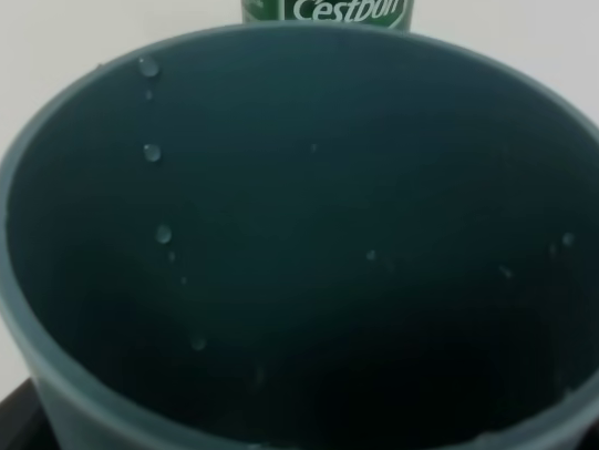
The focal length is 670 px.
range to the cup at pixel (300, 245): 133mm
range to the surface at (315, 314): 143mm
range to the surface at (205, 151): 114mm
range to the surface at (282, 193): 125mm
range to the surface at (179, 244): 123mm
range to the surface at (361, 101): 114mm
